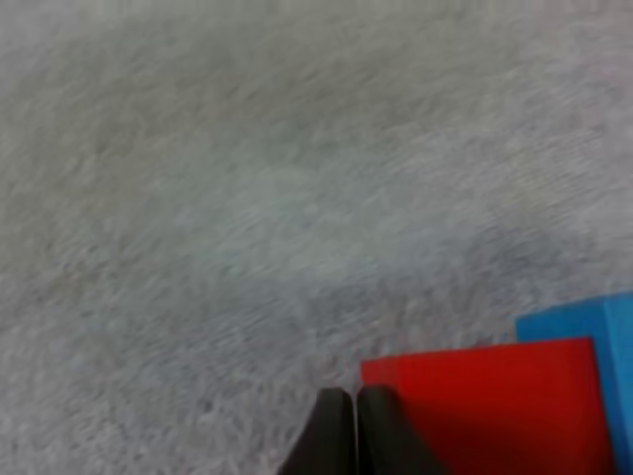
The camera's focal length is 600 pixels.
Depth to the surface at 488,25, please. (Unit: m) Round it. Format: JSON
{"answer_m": 0.15}
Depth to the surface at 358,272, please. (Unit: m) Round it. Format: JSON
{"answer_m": 0.14}
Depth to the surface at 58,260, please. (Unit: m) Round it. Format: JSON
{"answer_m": 0.14}
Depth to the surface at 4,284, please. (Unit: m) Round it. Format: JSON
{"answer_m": 0.14}
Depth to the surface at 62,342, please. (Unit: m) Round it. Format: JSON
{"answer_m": 0.14}
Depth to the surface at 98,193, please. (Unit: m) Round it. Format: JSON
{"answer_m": 0.14}
